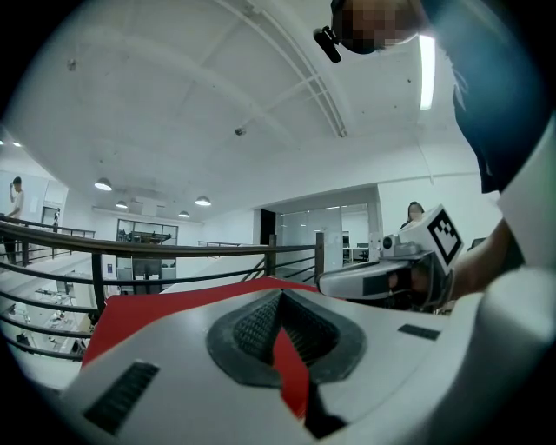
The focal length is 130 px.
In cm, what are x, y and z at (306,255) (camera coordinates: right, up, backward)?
(98.9, -125.1, -493.4)

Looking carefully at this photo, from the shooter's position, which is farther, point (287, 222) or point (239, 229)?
point (287, 222)

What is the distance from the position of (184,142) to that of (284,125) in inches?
107.66

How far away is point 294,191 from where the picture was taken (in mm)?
3195

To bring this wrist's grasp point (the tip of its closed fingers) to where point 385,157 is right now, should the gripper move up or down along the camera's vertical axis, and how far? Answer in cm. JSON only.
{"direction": "up", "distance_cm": 133.7}

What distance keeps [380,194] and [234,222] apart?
473.7 centimetres

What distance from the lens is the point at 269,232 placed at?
5.240 metres

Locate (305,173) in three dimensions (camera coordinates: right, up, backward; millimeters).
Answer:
(606, 1225, -3069)

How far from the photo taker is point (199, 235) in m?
6.204

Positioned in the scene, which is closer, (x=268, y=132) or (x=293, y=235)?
(x=268, y=132)

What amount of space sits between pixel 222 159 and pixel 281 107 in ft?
8.127

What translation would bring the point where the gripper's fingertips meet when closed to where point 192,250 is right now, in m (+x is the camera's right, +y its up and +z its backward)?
(-0.616, -0.138, -0.679)

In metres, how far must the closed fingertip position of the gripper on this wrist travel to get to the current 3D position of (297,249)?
1.867

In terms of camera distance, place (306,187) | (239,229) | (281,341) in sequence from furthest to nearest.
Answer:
(239,229)
(306,187)
(281,341)

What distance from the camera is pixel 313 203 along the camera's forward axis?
4.390 meters

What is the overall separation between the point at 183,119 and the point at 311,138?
10.361 feet

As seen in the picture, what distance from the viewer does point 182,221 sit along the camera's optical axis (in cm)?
590.7

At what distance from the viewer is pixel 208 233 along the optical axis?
6047 mm

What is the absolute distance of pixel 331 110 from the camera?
194.8 centimetres

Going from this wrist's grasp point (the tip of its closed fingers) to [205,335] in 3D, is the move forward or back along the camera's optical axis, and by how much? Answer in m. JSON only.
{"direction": "back", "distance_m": 0.058}

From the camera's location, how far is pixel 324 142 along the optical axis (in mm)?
2831

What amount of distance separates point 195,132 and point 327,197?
410.6 centimetres

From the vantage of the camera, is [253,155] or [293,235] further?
[293,235]

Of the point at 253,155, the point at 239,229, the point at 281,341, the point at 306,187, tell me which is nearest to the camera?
the point at 281,341

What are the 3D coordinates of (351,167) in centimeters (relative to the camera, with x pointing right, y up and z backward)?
(147.5, 116.6, -241.4)

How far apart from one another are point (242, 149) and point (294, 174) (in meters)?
1.696

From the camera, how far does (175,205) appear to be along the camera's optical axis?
18.043 feet
